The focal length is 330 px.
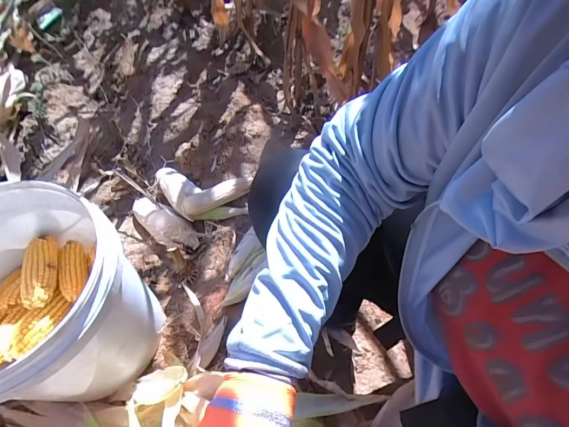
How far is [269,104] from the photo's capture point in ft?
3.768

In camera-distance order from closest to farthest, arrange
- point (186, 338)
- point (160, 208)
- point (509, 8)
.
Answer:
1. point (509, 8)
2. point (186, 338)
3. point (160, 208)

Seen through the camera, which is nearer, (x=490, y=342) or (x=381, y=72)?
(x=490, y=342)

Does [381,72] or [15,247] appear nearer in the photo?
[15,247]

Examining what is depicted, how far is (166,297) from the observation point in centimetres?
78.3

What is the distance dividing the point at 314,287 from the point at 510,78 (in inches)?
7.74

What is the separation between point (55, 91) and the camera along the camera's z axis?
114.2 cm

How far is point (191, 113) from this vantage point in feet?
3.562

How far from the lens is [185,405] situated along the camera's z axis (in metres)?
0.573

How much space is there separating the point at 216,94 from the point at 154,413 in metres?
0.928

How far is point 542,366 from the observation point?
21.5cm

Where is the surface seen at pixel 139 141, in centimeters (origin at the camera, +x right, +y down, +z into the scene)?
(-47.2, -23.4, 108.1)

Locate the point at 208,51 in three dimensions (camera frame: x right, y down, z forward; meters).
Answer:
(-0.308, -0.655, 1.347)

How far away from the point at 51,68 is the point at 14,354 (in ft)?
3.724

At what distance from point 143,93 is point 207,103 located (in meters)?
0.240

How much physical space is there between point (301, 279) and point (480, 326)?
0.458 ft

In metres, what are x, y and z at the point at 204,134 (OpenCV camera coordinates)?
(-0.239, -0.237, 0.997)

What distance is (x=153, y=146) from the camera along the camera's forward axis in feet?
3.387

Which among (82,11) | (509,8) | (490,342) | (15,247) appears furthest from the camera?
(82,11)

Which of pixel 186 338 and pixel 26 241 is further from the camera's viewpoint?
pixel 186 338

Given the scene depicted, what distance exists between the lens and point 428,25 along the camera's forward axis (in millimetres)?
1422

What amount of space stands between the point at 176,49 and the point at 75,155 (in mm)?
610

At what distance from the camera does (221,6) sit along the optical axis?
1.261m
